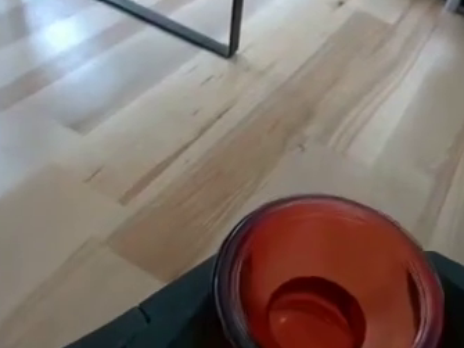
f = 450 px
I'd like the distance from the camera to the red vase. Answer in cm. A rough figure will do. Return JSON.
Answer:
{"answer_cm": 10}
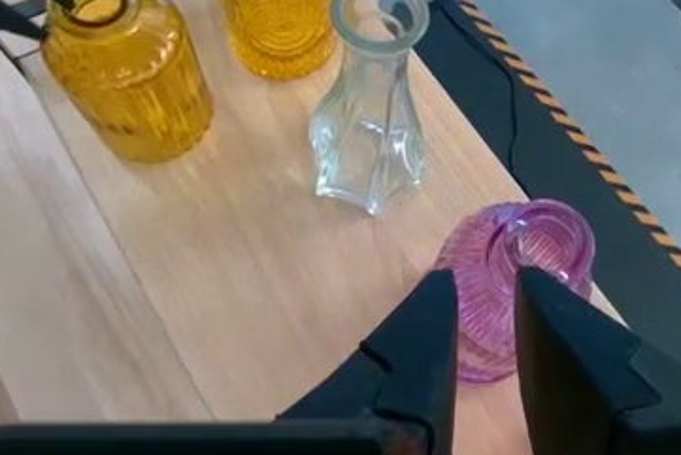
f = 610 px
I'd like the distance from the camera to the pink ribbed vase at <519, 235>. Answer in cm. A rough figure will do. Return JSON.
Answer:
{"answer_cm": 20}
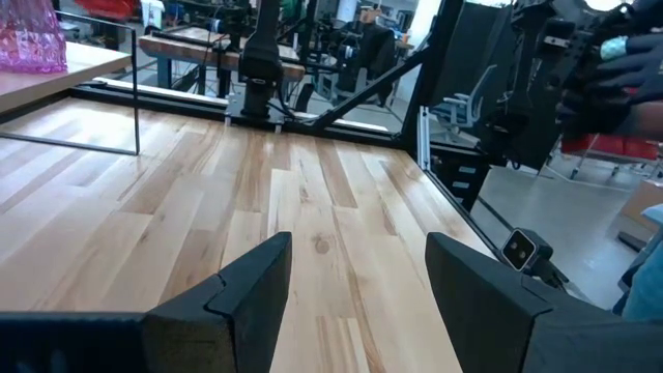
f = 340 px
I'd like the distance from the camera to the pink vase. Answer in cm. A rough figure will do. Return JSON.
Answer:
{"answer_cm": 29}
